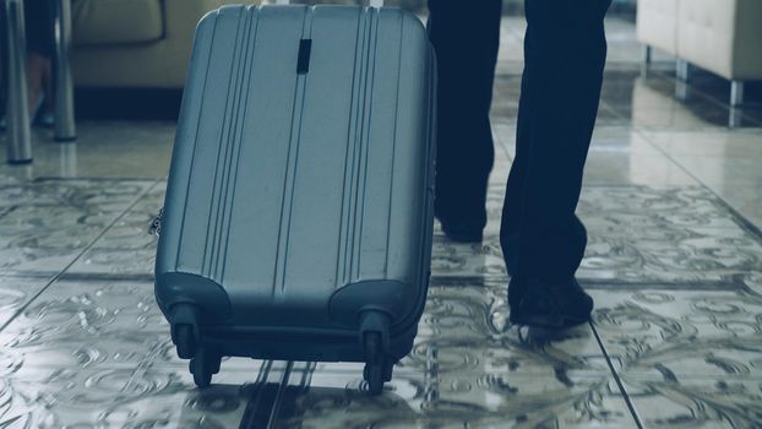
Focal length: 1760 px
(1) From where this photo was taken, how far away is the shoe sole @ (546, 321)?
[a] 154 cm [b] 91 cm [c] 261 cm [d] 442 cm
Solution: [c] 261 cm
